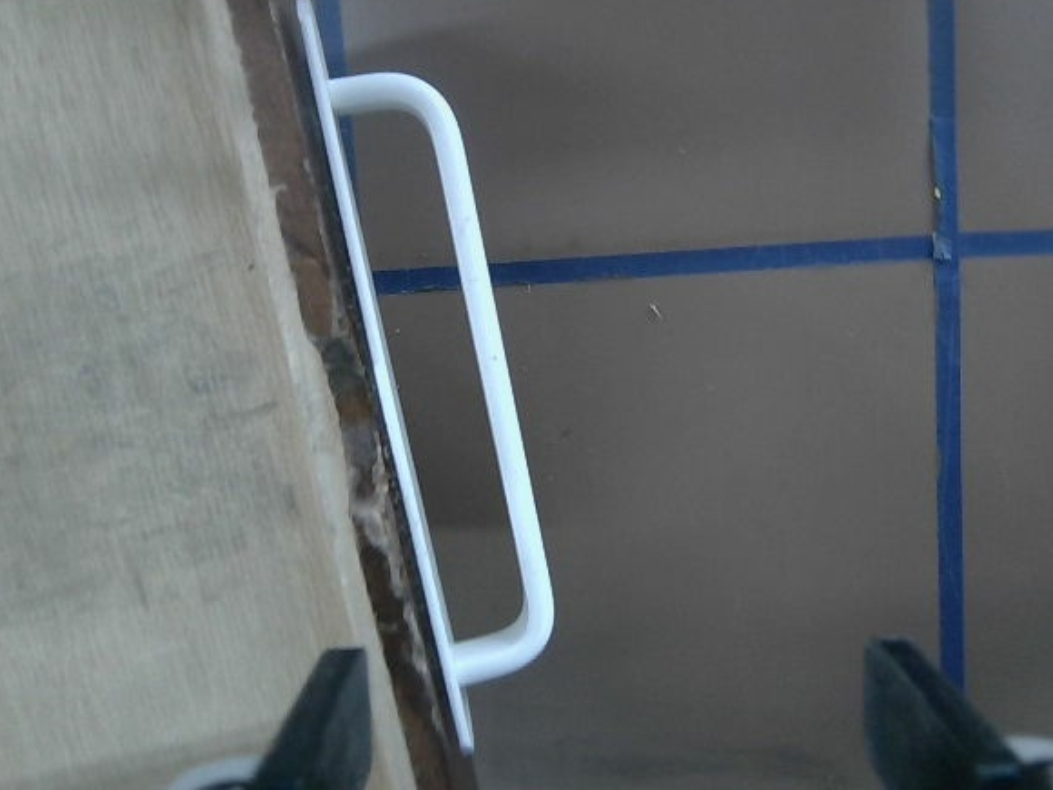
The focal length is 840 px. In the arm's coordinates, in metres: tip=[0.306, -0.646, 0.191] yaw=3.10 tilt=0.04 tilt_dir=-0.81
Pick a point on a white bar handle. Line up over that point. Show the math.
White bar handle: pixel (482, 658)
Going straight down, the gripper lands at: (593, 459)
Error right in the picture ~ -0.034 m
Error up in the picture ~ -0.031 m
Picture right, in the arm's axes = (cos(yaw), sin(yaw)) = (cos(3.10), sin(3.10)) = (-0.999, 0.042)
Picture up, in the arm's axes = (-sin(yaw), cos(yaw)) = (-0.042, -0.999)
Move = error right * picture right + error up * picture up = -0.034 * (-0.999, 0.042) + (-0.031) * (-0.042, -0.999) = (0.035, 0.030) m
New position = tip + move = (0.306, -0.646) + (0.035, 0.030) = (0.341, -0.616) m
Distance to move = sqrt(0.035**2 + 0.030**2) = 0.046 m
Already lined up (within 0.02 m)? 0.046 >= 0.02, so no
